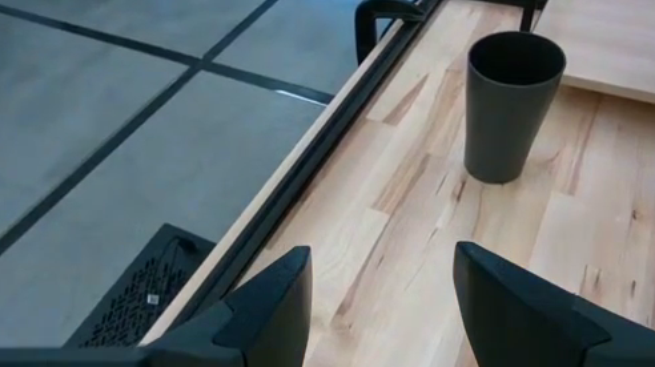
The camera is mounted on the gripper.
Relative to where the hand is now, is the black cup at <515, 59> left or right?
right
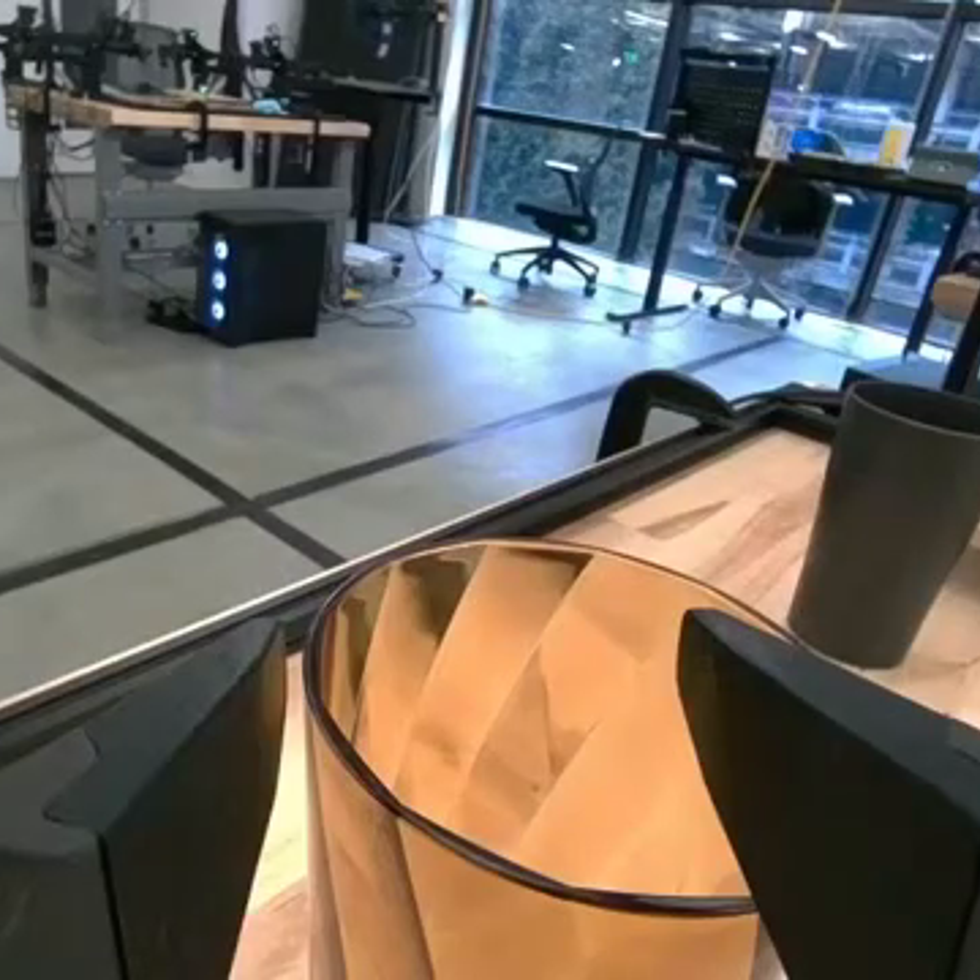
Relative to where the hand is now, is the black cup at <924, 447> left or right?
right
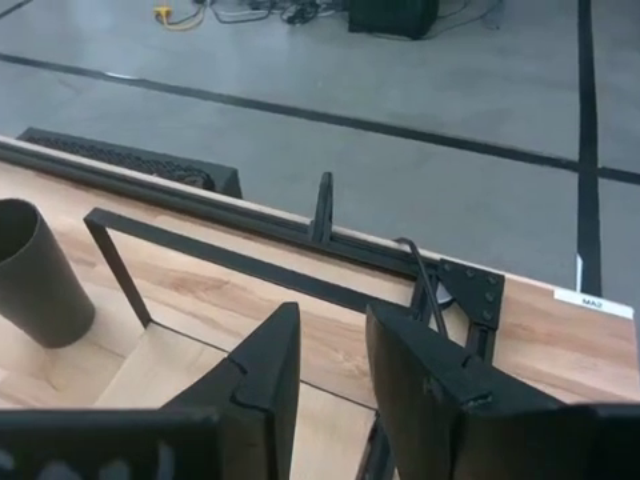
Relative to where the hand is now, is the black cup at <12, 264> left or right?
left
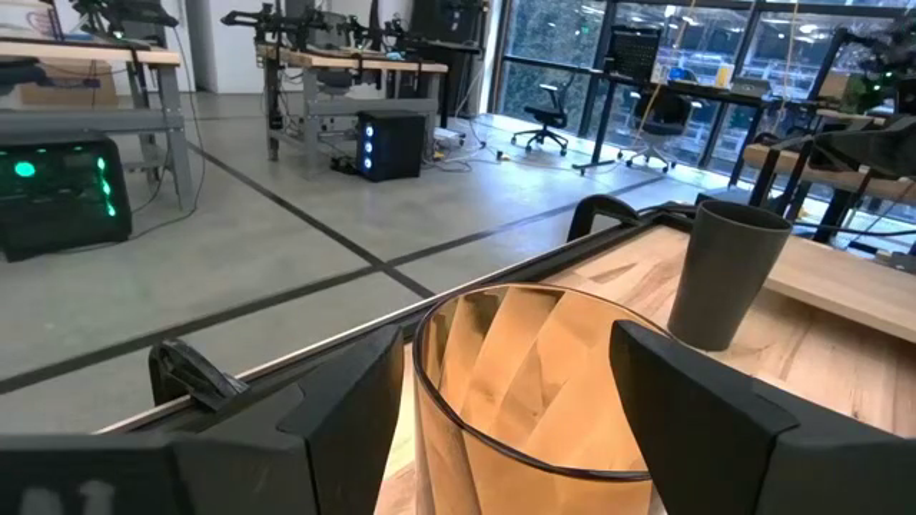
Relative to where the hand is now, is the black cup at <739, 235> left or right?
right
